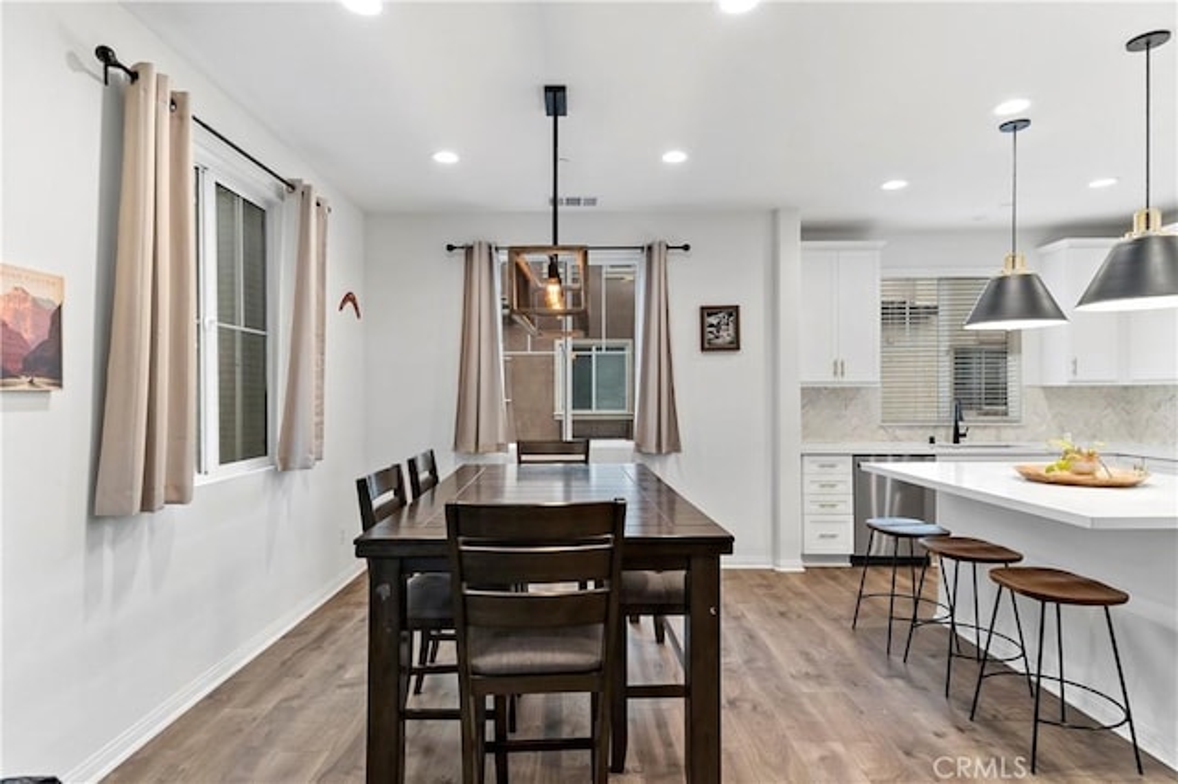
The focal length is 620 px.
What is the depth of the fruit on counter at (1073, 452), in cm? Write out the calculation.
Edges: (1047, 466), (1108, 470)
True size ≈ 27.2 cm
Size in pixels = sqrt((1108 - 1047)^2 + (470 - 466)^2) = 61 px
Distance = focal length * true size / size in pixels = 620 * 27.2 / 61 = 276.5 cm
